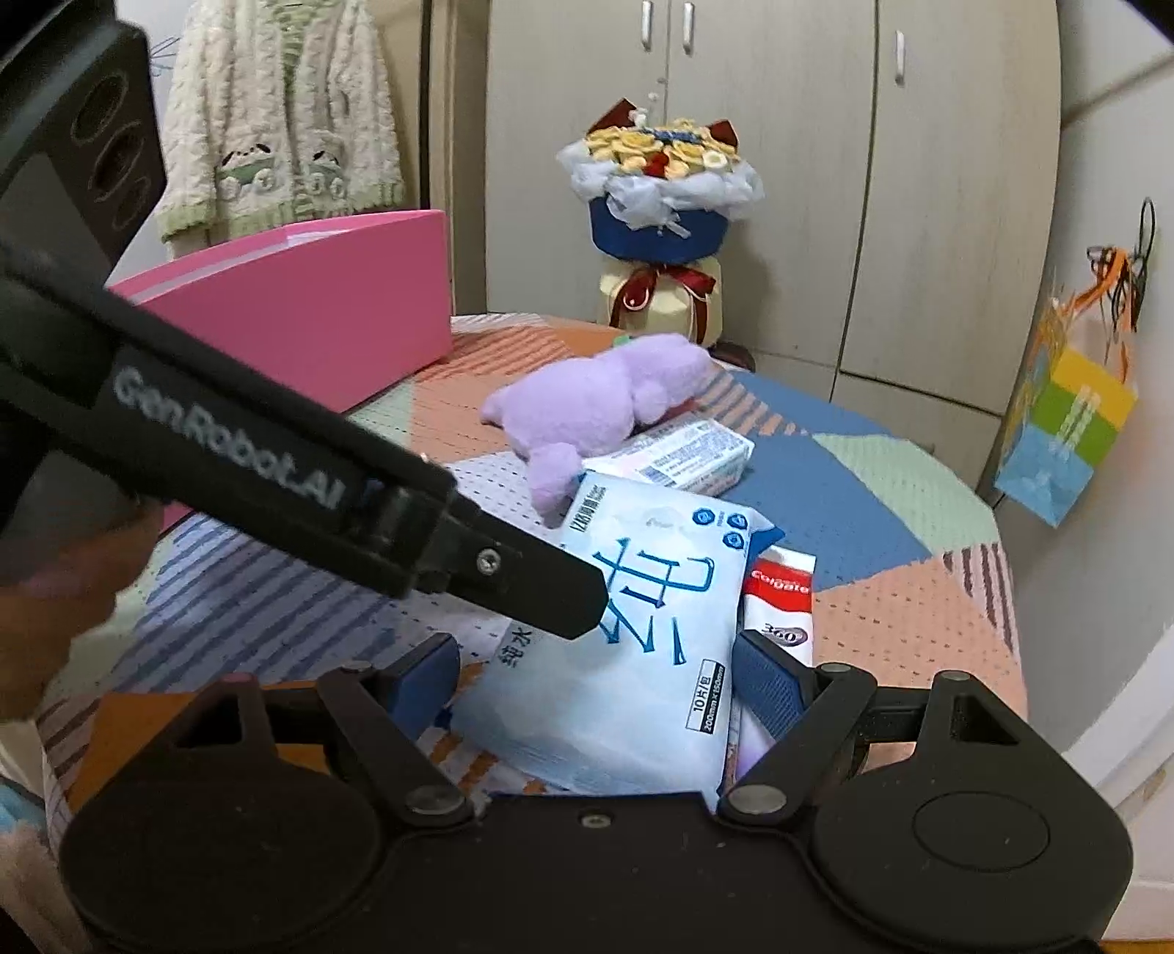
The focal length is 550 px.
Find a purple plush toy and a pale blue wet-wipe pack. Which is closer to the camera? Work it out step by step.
Purple plush toy: pixel (577, 409), depth ≈ 23.6 cm
Pale blue wet-wipe pack: pixel (621, 710), depth ≈ 13.8 cm
Depths: 13.8 < 23.6
Closer: pale blue wet-wipe pack
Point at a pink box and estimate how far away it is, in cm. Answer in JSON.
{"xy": [336, 310], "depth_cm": 28.0}
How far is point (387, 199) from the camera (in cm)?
98.5
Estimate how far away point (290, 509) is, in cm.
7.3
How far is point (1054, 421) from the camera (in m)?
0.429
